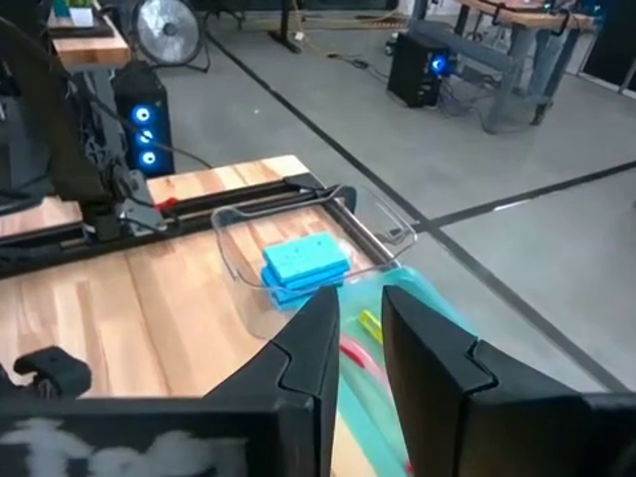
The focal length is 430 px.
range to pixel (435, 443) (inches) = 3
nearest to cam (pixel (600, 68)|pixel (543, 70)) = pixel (543, 70)
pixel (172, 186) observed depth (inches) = 32
